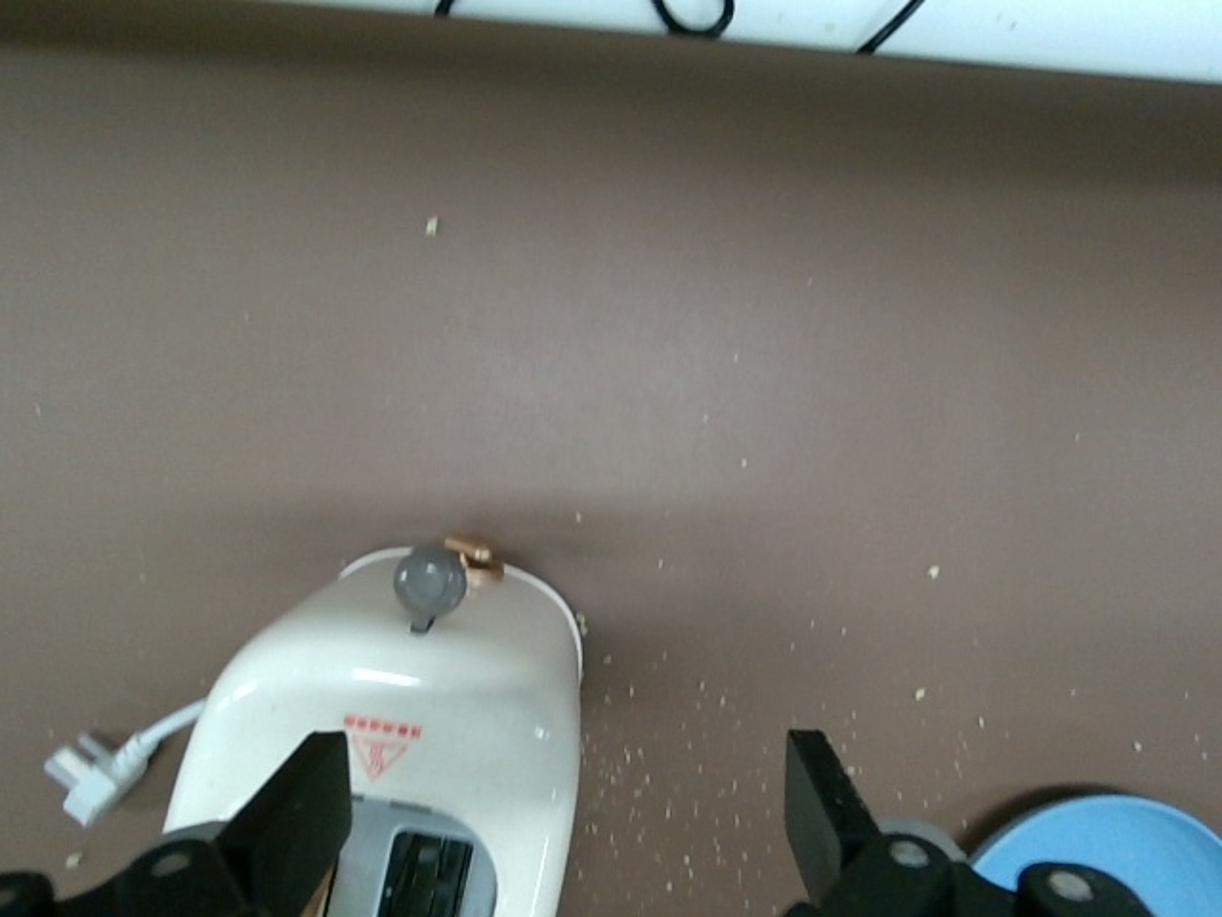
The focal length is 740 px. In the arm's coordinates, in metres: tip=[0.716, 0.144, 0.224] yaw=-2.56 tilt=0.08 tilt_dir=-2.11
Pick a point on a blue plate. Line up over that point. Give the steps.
Blue plate: at (1156, 849)
Where the gripper would land: (568, 561)
Offset right in the picture ≈ 0.329 m
Offset up in the picture ≈ -0.177 m
Picture right, in the arm's axes = (cos(yaw), sin(yaw)) = (cos(-2.56), sin(-2.56)) = (-0.836, -0.549)
Picture up, in the arm's axes = (-sin(yaw), cos(yaw)) = (0.549, -0.836)
Move = offset right × picture right + offset up × picture up = 0.329 × (-0.836, -0.549) + (-0.177) × (0.549, -0.836) = (-0.372, -0.033) m
Goal = tip + move = (0.716, 0.144) + (-0.372, -0.033) = (0.344, 0.111) m
Distance to move = √((-0.372)² + (-0.033)²) = 0.373 m
Lined up before moving (within 0.02 m)? 0.373 ≥ 0.02, so no
